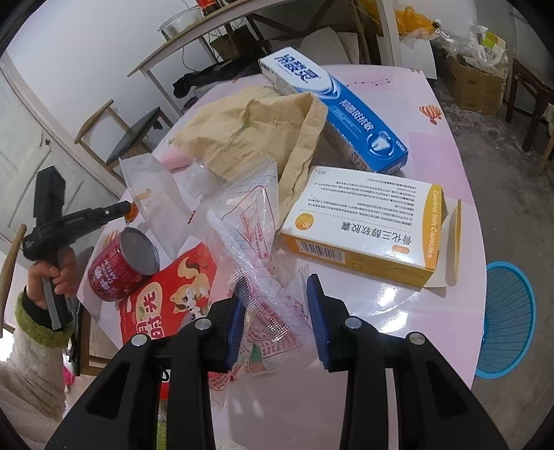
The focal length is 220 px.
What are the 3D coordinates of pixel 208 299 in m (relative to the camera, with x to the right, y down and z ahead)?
(-0.057, 0.062, 0.169)

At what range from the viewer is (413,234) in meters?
0.12

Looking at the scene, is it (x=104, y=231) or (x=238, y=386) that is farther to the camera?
(x=104, y=231)

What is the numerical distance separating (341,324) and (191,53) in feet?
5.79

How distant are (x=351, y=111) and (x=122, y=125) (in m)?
1.61

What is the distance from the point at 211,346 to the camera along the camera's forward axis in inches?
2.60

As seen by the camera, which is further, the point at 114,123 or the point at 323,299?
the point at 114,123

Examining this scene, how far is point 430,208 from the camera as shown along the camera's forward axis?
127 millimetres

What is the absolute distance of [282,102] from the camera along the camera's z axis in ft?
0.58

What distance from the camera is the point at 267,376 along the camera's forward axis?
0.454 feet

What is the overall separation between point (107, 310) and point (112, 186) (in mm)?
1545

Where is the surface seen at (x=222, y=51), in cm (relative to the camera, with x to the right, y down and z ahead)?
(-40.2, -130.3, 121.5)

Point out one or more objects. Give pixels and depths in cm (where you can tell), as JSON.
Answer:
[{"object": "red snack packet", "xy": [172, 297], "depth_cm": 18.3}, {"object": "brown paper bag", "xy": [257, 134], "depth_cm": 20.3}, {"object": "table", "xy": [435, 149], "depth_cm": 19.0}, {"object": "blue bin", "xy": [509, 315]}, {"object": "blue toothpaste box", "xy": [335, 113], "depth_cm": 18.0}, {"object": "red can", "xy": [124, 262], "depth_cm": 18.8}]

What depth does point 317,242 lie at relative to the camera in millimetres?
152

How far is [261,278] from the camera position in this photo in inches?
3.92

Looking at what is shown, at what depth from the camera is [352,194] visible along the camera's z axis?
0.16 m

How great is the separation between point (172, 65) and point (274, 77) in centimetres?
147.7

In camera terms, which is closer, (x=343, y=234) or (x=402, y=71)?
(x=343, y=234)
